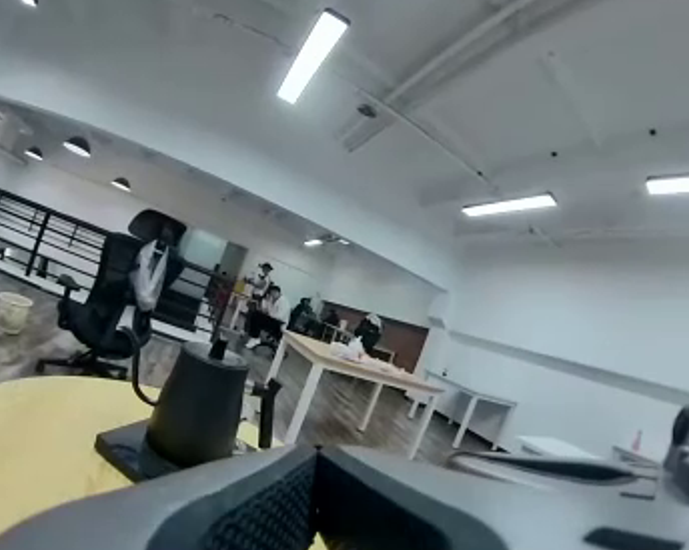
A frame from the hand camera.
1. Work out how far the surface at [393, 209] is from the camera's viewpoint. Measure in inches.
205.2
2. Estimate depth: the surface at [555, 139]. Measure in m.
2.956
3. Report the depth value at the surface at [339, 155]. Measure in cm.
473.9
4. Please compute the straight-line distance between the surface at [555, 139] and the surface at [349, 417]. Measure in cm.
400.9
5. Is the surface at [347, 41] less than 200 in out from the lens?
Yes
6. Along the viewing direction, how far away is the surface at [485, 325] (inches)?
199.8
